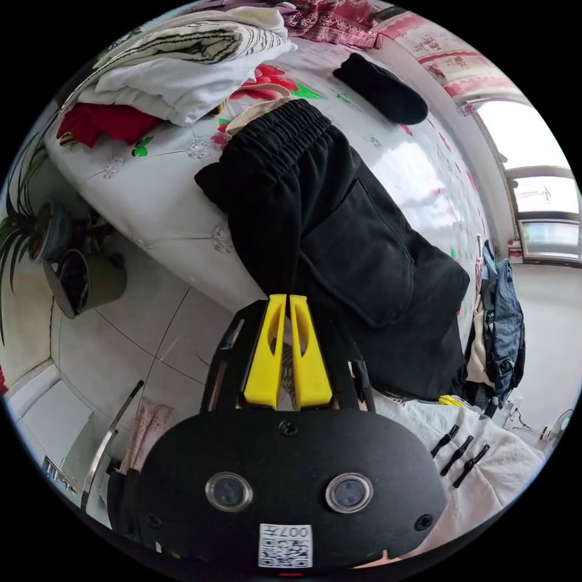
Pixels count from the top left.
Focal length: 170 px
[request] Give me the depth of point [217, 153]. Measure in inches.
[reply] 5.5
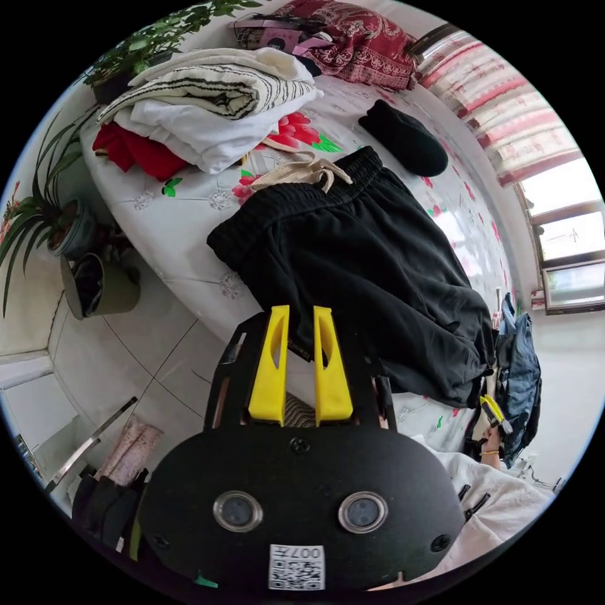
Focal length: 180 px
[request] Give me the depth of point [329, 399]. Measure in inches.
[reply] 2.6
